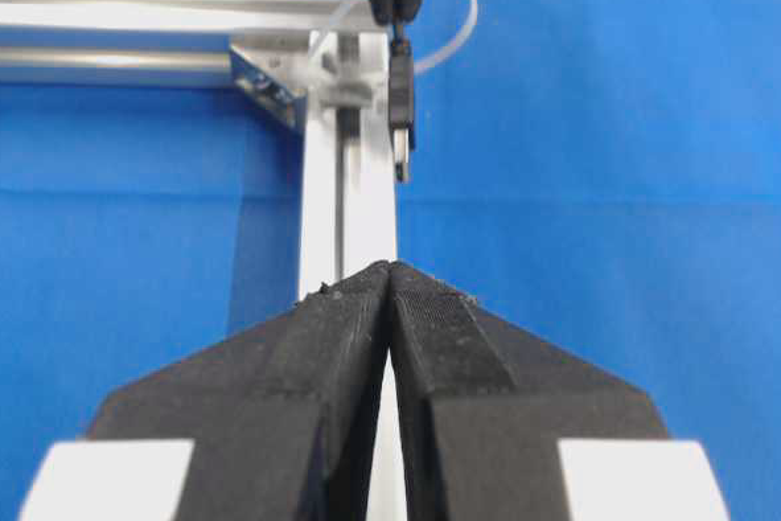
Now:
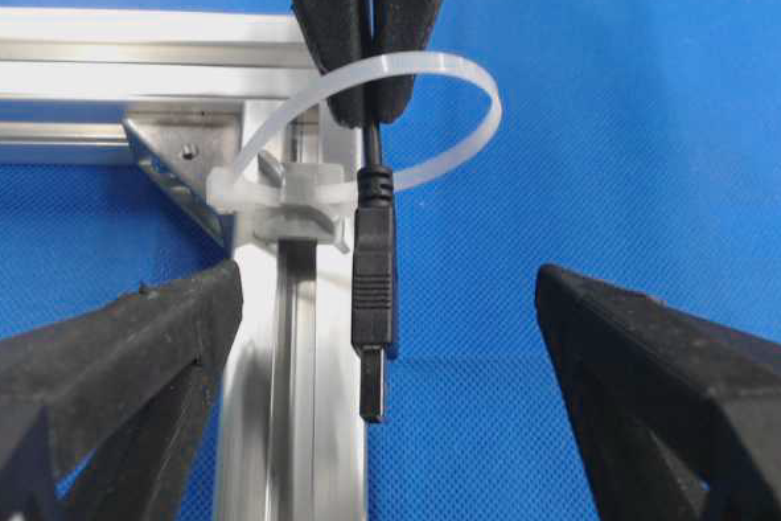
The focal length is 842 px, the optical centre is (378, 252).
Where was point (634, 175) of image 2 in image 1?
[576, 98]
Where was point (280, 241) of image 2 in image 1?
[337, 107]
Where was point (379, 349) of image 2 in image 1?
[405, 128]
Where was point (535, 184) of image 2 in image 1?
[507, 102]
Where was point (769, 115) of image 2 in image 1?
[673, 64]
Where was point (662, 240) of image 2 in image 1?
[596, 135]
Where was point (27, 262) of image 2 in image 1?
[161, 142]
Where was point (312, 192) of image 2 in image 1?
[357, 74]
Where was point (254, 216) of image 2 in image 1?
[320, 91]
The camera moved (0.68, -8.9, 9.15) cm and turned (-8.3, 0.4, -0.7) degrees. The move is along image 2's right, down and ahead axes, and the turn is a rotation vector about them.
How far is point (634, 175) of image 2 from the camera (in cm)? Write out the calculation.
Match in image 1: (576, 98)
Lens distortion: small
Without the rotation = (576, 98) rotated by (8.3, -0.4, 0.7) degrees = (580, -30)
Shift in y = -30 - 175 = -205 px
Pixels from centre = -30 - 252 = -282 px
Depth = (focal length × move down - pixels from centre × move ahead) / shift = (842 × (-8.9) - (-282) × 9.15) / (-205) = (-7493.8 - (-2580.3)) / (-205) = -4913.5 / (-205) = 24.0 cm
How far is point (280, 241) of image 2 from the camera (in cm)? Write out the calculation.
Match in image 1: (337, 107)
Lens distortion: small
Without the rotation = (337, 107) rotated by (8.3, -0.4, 0.7) degrees = (332, -23)
Shift in y = -23 - 241 = -264 px
Pixels from centre = -23 - 252 = -275 px
Depth = (focal length × move down - pixels from centre × move ahead) / shift = (842 × (-8.9) - (-275) × 9.15) / (-264) = (-7493.8 - (-2516.25)) / (-264) = -4977.55 / (-264) = 18.9 cm
